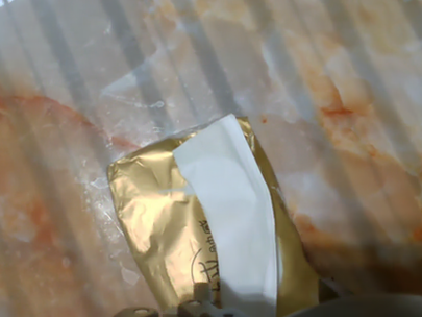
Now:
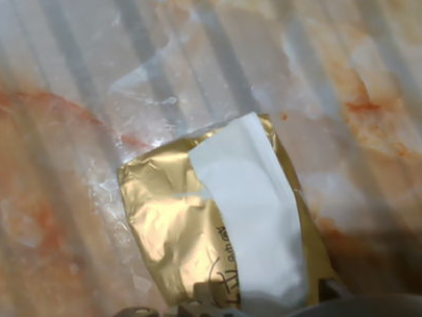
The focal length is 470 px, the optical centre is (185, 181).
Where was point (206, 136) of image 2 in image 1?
[190, 136]
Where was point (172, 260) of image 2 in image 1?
[157, 251]
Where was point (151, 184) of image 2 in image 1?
[138, 180]
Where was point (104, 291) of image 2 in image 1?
[94, 283]
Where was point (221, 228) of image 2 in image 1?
[203, 222]
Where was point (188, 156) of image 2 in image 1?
[172, 155]
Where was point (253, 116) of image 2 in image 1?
[232, 117]
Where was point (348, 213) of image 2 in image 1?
[323, 210]
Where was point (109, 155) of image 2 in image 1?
[100, 156]
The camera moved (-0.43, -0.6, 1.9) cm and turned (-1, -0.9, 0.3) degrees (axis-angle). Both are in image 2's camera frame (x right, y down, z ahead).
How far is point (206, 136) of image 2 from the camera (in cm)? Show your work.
Match in image 1: (190, 136)
Lens distortion: small
Corrected for the turn = (190, 136) rotated by (1, 0.9, -0.3) degrees = (197, 128)
Disparity in x = 197 − 206 = -9 px, too small to triangulate
Depth ≈ 24.3 cm
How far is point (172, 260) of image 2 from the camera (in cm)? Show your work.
Match in image 1: (157, 251)
Lens distortion: small
Corrected for the turn = (157, 251) rotated by (1, 0.9, -0.3) degrees = (165, 243)
Disparity in y = 243 − 260 = -17 px
Pixels from centre = 243 − 181 = 62 px
Depth = (focal length × move down − pixels from centre × move ahead) ÷ disparity = (470 × (-0.6) − 62 × 1.9) ÷ (-17) = (-282 − 117.8) ÷ (-17) = -399.8 ÷ (-17) = 23.5 cm
